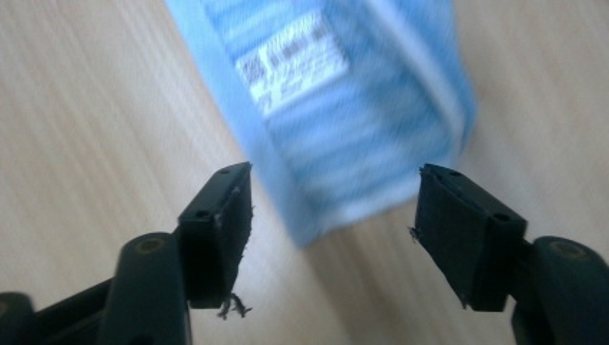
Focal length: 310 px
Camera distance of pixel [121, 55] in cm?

Around 13.6 cm.

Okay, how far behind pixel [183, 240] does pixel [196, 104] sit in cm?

Close to 6.6 cm.

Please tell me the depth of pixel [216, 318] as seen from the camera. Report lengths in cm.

The depth is 14.4 cm.

